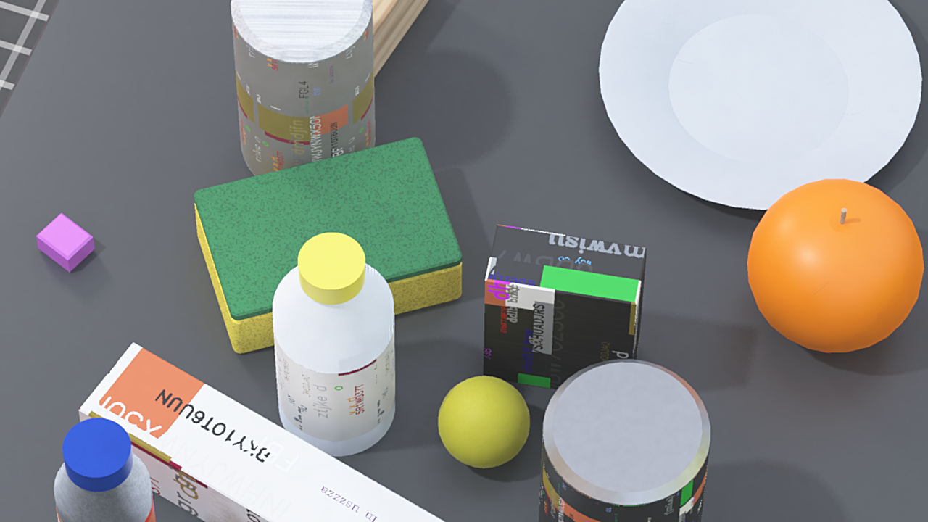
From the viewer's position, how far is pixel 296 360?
184.0cm

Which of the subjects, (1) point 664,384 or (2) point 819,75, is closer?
(1) point 664,384

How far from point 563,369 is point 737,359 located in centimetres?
8.8

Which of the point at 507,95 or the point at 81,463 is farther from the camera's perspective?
the point at 507,95

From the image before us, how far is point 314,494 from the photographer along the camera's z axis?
72.76 inches

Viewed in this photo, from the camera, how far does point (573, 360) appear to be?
1.899m

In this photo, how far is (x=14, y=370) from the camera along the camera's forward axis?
1928mm

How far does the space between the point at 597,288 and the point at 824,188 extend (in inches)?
5.05

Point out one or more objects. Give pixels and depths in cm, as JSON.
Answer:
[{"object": "plate", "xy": [760, 92], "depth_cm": 201.1}]

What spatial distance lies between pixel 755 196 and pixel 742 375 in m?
0.094

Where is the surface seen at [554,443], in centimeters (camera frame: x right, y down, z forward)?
(4.0, 8.0, 178.3)

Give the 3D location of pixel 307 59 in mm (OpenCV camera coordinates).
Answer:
(-72, -93, 1880)

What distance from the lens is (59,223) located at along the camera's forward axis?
1957mm

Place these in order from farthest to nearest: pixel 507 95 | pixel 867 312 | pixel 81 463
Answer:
pixel 507 95, pixel 867 312, pixel 81 463

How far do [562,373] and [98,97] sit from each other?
0.283 metres

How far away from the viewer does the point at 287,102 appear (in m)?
1.909

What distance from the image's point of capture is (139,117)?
2006 mm

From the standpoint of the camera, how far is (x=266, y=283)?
6.271 feet
